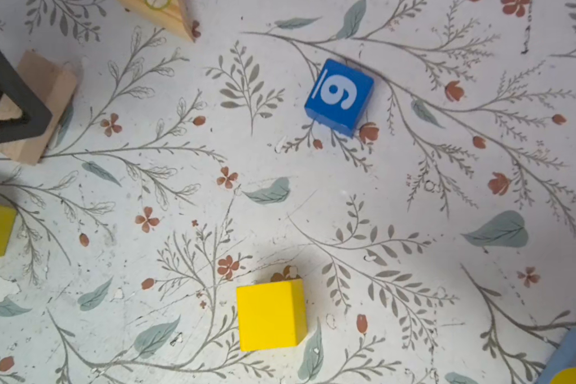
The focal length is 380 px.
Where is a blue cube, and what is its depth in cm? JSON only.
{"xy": [338, 97], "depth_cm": 21.0}
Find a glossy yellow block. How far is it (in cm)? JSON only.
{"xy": [270, 304], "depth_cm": 18.8}
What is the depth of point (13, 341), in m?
0.233
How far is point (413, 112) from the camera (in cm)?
22.0
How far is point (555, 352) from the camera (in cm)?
19.8
